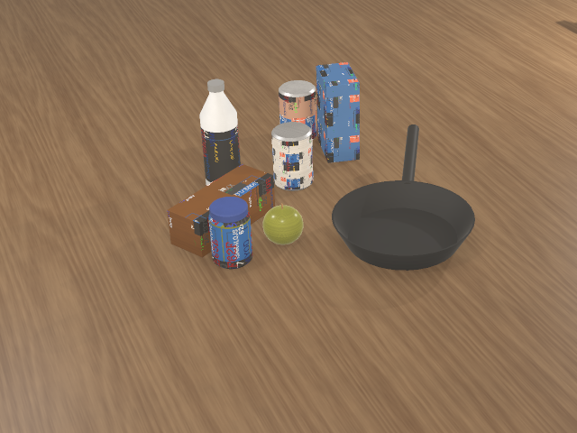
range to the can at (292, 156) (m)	1.83
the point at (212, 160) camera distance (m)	1.85
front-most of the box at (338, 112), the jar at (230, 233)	jar
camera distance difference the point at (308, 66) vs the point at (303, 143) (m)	0.54
